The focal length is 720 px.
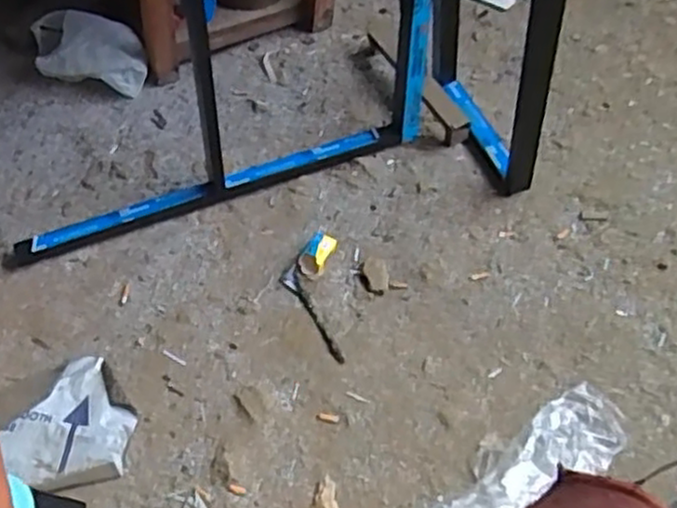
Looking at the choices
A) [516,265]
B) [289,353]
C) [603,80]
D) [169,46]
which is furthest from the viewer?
[603,80]

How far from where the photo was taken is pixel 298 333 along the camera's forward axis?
1425mm

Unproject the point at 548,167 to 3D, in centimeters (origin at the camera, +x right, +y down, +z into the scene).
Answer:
(46.7, -20.7, 172.5)

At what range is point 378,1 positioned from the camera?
2.08 meters

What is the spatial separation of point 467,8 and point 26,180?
1.29 metres

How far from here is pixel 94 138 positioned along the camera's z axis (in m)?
1.63

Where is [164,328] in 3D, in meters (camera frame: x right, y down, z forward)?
(-0.343, 0.143, 1.396)

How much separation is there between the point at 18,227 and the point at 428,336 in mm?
880

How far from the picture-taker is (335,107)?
5.833ft

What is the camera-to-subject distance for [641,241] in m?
1.62

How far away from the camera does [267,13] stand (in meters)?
1.84

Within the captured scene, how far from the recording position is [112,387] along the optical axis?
4.367 feet

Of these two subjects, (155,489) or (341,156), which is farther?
(341,156)

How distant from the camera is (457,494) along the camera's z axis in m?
1.26

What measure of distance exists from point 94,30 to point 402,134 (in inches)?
31.93

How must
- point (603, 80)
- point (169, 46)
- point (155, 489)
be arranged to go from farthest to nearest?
point (603, 80) → point (169, 46) → point (155, 489)

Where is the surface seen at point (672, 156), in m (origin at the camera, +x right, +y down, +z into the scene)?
(0.753, -0.234, 1.776)

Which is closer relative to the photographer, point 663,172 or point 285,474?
point 285,474

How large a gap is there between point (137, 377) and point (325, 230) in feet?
1.61

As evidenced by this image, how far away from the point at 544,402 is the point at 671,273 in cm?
43.0

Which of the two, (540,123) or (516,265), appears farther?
(540,123)

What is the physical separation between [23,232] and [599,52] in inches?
60.17

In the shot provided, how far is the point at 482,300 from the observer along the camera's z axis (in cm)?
149.6
